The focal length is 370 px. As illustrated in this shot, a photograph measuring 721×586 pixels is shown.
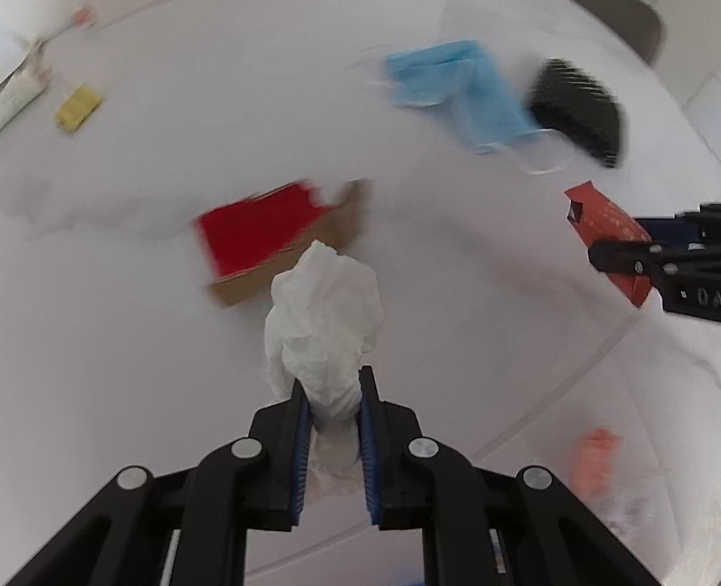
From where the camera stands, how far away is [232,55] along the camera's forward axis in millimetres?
306

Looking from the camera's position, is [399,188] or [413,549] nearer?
[413,549]

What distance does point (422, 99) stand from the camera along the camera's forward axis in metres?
0.28

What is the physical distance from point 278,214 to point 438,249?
0.11 meters

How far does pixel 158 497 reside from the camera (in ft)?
0.20

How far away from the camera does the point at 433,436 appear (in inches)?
7.92

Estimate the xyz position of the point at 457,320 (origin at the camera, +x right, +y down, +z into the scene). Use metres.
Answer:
(0.061, 0.017, 0.226)

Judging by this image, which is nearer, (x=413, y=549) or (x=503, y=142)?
(x=413, y=549)

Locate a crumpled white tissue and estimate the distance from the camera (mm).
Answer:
[324,316], 109 mm

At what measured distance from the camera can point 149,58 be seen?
30.8 centimetres

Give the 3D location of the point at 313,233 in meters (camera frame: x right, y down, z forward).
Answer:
(-0.024, -0.031, 0.187)

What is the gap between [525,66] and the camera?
0.33 metres

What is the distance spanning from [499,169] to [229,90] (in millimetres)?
247

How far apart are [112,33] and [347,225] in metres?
0.49

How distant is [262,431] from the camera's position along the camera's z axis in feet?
0.28

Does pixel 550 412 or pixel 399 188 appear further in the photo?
pixel 399 188

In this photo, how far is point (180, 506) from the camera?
5.9 centimetres

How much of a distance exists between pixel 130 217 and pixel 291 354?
0.22m
